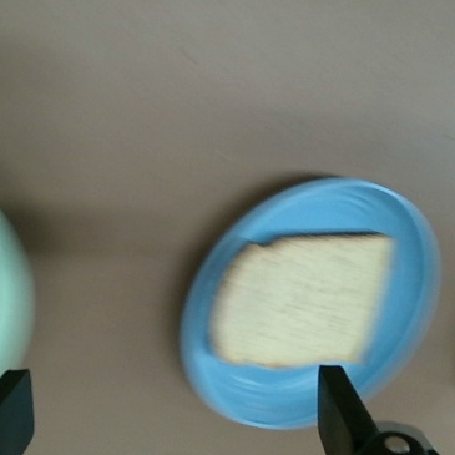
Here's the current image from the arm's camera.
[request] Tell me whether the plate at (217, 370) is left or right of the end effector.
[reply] That's right.
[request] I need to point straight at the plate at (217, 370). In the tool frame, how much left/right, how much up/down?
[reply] It's 2 centimeters to the right and 8 centimeters down.
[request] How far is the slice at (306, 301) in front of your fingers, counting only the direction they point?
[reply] Close to 18 centimeters.
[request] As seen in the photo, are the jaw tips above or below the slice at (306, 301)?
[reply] In the photo, the jaw tips are below the slice at (306, 301).
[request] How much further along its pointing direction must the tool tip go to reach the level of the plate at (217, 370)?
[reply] Roughly 17 centimeters.
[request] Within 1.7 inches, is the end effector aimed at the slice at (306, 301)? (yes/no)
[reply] No.
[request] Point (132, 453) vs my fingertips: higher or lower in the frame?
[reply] Point (132, 453) is lower in the frame.
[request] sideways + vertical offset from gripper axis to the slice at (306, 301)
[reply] The sideways and vertical offset from the gripper's axis to the slice at (306, 301) is 8 centimeters to the right and 3 centimeters down.
